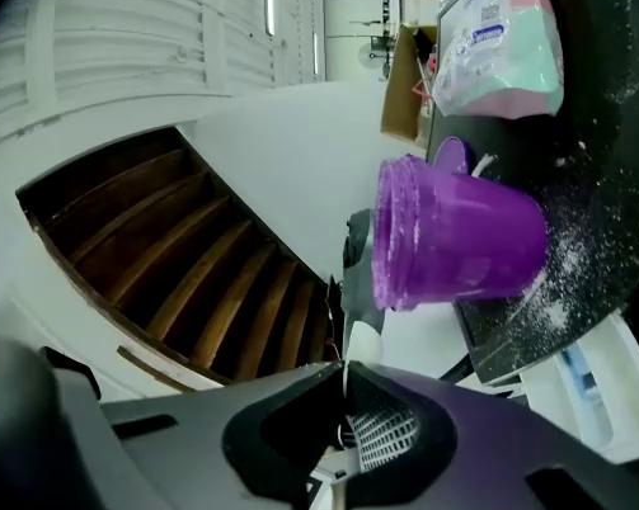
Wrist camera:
distance camera the point at [451, 237]
Measure in feet. Leave out the unit. -> 0.4
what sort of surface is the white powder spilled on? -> a dark, speckled countertop
Find the real distance, not the image one, between the point at [451, 237] and the spot at pixel [346, 189]. Measure in feet. Leave out the unit. -> 4.9
How much distance separates the camera from the spot at pixel [346, 189]? Measure in feet. Leave out the unit. -> 4.9
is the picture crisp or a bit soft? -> a bit soft, with wide-angle distortion
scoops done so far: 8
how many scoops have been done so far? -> 8 scoops have been done so far.
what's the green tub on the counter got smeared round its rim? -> the tub is purple, not green
